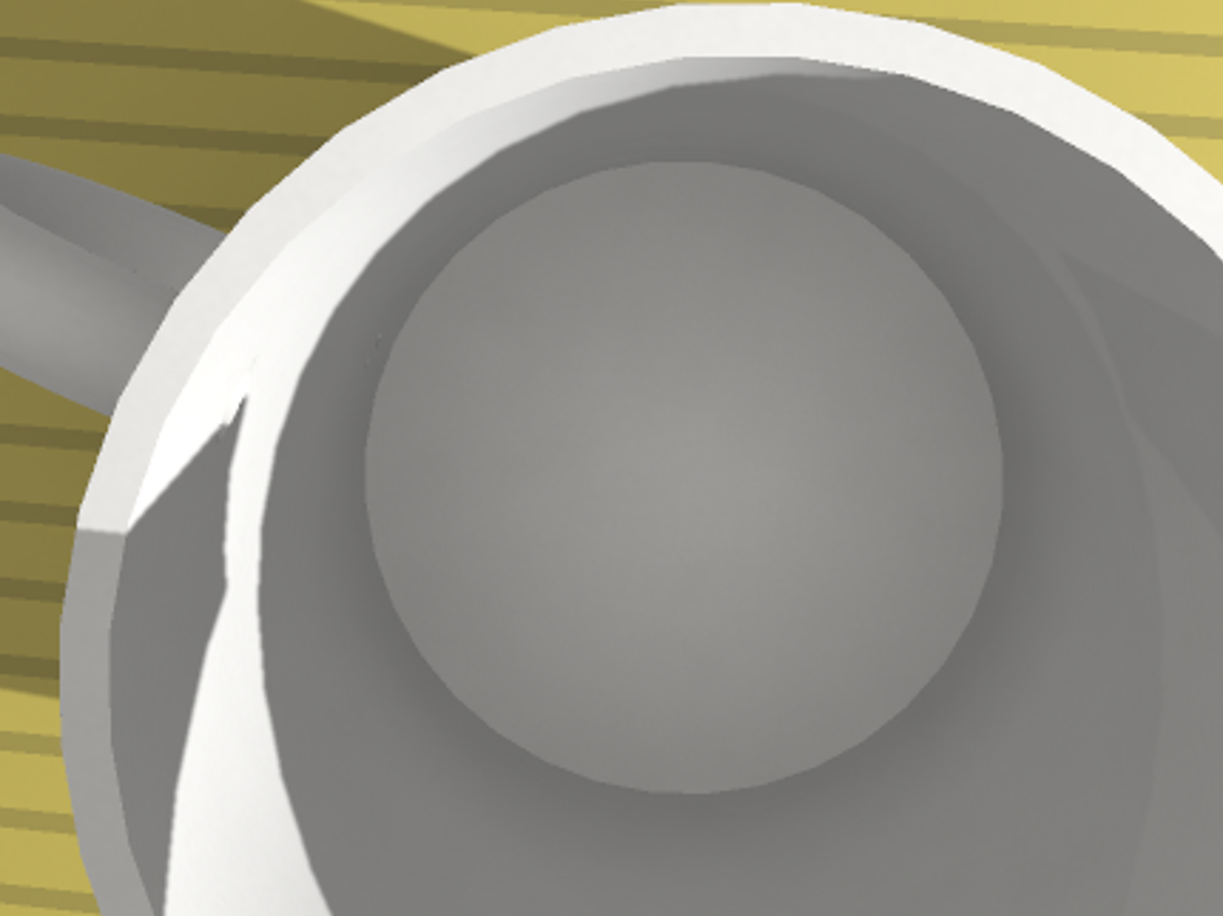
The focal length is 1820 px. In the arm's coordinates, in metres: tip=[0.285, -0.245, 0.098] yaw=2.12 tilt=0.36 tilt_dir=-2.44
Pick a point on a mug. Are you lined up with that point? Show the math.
Mug: at (684, 519)
Going straight down, the gripper lands at: (581, 544)
Error right in the image: about 0.012 m
Error up in the image: about 0.003 m
Image right, in the arm's axes = (cos(yaw), sin(yaw)) = (cos(2.12), sin(2.12)) = (-0.522, 0.853)
Image up, in the arm's axes = (-sin(yaw), cos(yaw)) = (-0.853, -0.522)
Move = error right * image right + error up * image up = 0.012 * (-0.522, 0.853) + 0.003 * (-0.853, -0.522) = (-0.009, 0.009) m
New position = tip + move = (0.285, -0.245) + (-0.009, 0.009) = (0.276, -0.236) m
Distance to move = sqrt((-0.009)^2 + 0.009^2) = 0.013 m
Lined up (within 0.02 m)? 0.013 < 0.02, so yes
